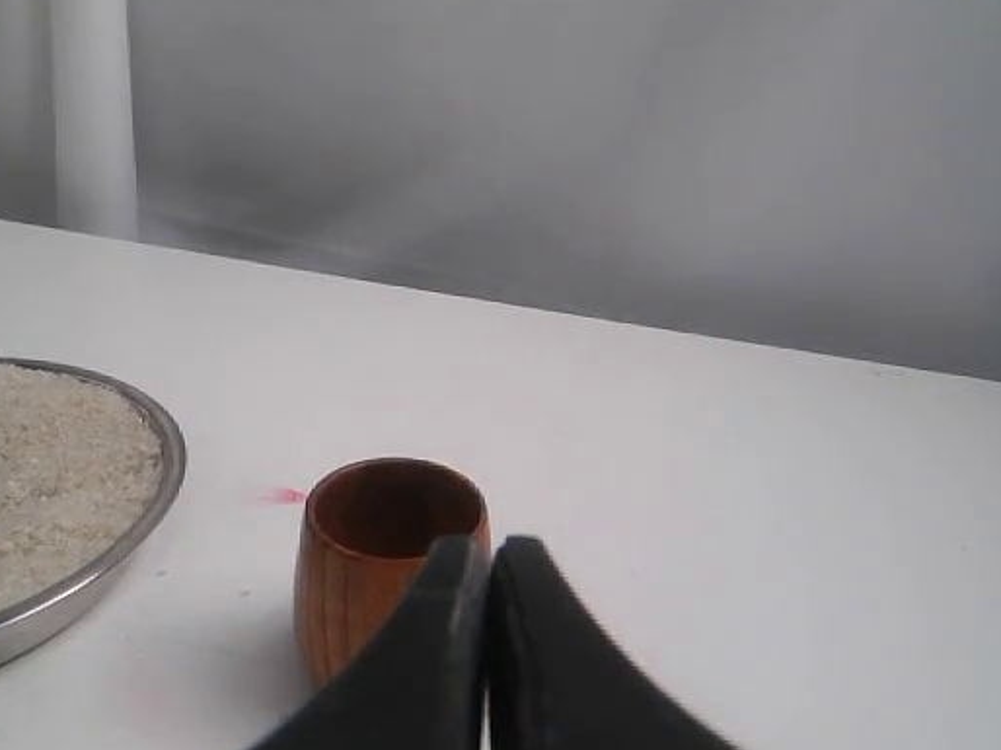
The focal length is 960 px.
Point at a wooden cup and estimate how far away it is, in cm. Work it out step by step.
Pixel: (378, 513)
Endpoints: (295, 604), (459, 473)
Apparent size = sqrt((459 - 295)**2 + (604 - 473)**2) = 210 px
Actual size ~ 7.9 cm
Depth = focal length * actual size / apparent size = 960 * 7.9 / 210 = 36.1 cm
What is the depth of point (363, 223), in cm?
87.1
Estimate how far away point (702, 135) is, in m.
0.75
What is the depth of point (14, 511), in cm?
42.2
